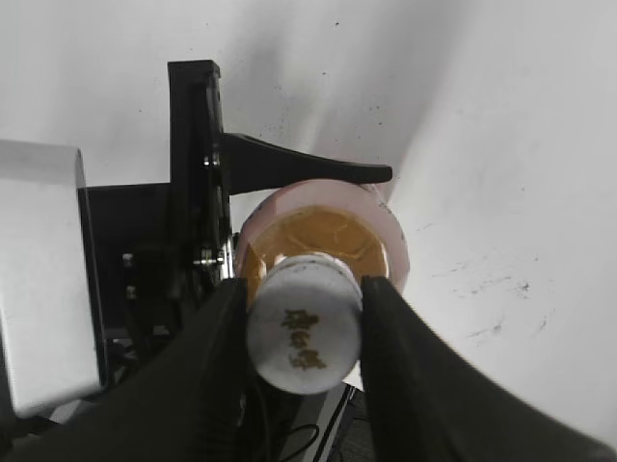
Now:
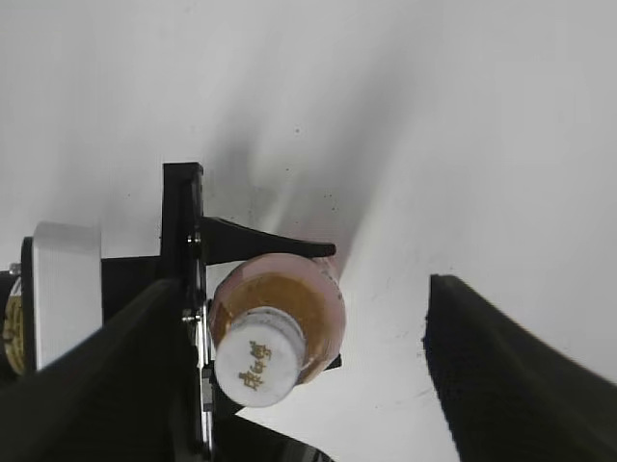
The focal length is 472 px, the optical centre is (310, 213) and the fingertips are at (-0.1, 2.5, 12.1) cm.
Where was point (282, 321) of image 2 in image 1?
[332, 273]
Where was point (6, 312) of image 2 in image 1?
out of view
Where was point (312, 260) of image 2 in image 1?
[363, 187]
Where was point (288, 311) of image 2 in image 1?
[338, 258]
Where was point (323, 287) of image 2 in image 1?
[382, 224]
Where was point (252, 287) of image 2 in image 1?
[289, 225]
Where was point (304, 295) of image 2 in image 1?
[357, 237]
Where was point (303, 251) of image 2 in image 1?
[350, 176]
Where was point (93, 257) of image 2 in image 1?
[66, 189]
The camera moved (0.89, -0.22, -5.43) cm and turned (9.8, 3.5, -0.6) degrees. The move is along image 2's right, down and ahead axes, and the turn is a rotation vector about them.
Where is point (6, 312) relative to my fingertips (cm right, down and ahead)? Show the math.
Match in image 1: out of view, so can't triangulate
Depth by eye ≈ 22.4 cm
Right of the camera = (x − centre x) × depth / focal length = (6 − 310) × 22.4 / 472 = -14.4 cm
Down from the camera = (y − centre y) × depth / focal length = (312 − 213) × 22.4 / 472 = 4.7 cm
Offset = (right, down, depth) − fingertips = (-14.4, 4.7, 22.4) − (-0.1, 2.5, 12.1) = (-14.3, 2.2, 10.3) cm
Between the fingers? no
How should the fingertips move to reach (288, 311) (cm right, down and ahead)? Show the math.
Match in image 1: (338, 258)
Lens distortion: small
With the camera's turn undone = (338, 258) rotated by (-9.8, -3.5, 0.6) degrees = (309, 342)
Parallax in y = 342 − 311 = 31 px
Pixels from centre = 342 − 213 = 129 px
Depth = (focal length × move down − pixels from centre × move ahead) / parallax = (472 × (-0.22) − 129 × (-5.43)) / 31 = (-103.84 − (-700.47)) / 31 = 596.63 / 31 = 19.2 cm
Right of the camera = (x − centre x) × depth / focal length = (288 − 310) × 19.2 / 472 = -0.9 cm
Down from the camera = (y − centre y) × depth / focal length = (311 − 213) × 19.2 / 472 = 4.0 cm
Offset = (right, down, depth) − fingertips = (-0.9, 4.0, 19.2) − (-0.1, 2.5, 12.1) = (-0.8, 1.5, 7.1) cm
Between the fingers? no
